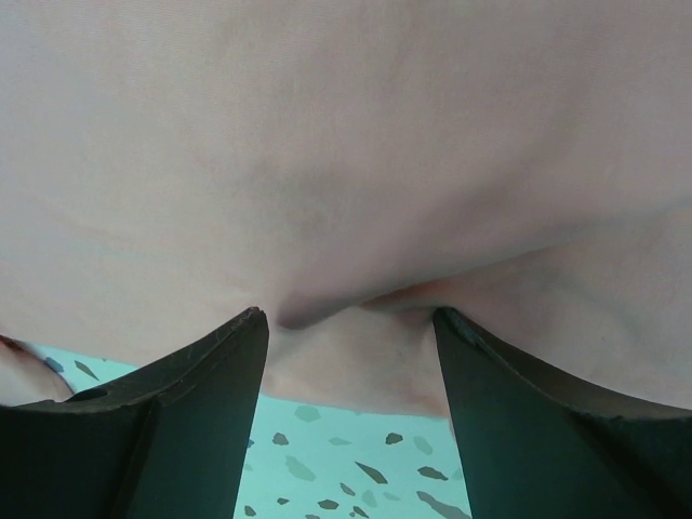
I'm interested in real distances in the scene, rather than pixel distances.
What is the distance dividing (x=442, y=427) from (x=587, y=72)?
138 millimetres

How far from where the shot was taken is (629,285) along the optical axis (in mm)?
124

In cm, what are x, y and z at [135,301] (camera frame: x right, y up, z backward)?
(-10.6, -1.7, -20.4)

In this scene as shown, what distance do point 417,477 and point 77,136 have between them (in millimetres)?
207

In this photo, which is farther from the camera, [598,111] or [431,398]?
[431,398]

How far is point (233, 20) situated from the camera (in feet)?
0.407

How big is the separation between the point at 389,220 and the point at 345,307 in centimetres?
4.2

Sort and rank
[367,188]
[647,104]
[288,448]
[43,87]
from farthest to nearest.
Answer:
[288,448]
[43,87]
[367,188]
[647,104]

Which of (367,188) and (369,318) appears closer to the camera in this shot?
(367,188)

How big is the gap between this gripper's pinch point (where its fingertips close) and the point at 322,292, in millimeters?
17

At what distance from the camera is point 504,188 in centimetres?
12.2

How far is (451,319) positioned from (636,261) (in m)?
0.055

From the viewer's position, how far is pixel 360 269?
14.9cm

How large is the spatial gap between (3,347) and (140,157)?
198 millimetres

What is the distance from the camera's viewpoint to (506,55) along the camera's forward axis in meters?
0.107

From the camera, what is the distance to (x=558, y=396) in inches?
2.86

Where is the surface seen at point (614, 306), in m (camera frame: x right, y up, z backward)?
(0.079, -0.012, -0.128)

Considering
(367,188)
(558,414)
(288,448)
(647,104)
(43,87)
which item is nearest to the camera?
(558,414)

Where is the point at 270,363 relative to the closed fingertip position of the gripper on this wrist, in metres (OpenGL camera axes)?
(-0.036, -0.026, -0.042)

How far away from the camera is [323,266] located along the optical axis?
0.156m

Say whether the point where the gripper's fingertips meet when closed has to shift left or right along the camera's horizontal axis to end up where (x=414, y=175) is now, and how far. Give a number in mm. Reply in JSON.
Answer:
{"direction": "right", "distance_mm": 20}

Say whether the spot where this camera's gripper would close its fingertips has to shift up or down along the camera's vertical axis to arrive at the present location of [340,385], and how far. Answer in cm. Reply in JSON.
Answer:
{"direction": "down", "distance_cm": 3.3}

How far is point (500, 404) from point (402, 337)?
0.071 meters

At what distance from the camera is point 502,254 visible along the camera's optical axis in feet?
0.432

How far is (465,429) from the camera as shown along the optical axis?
0.380 ft

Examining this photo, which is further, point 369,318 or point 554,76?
point 369,318

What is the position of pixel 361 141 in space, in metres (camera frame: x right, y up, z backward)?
(0.002, 0.038, -0.129)
